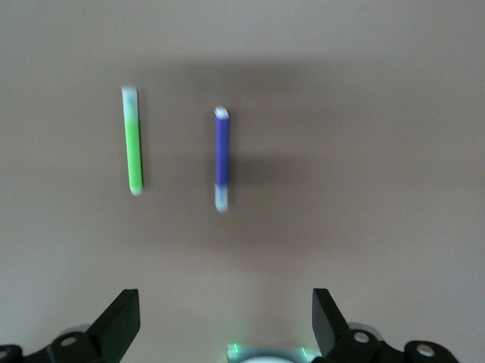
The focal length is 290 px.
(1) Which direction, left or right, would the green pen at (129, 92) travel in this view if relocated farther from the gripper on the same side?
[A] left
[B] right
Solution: A
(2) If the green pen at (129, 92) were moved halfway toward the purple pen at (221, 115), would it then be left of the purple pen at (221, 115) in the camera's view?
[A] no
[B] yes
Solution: B
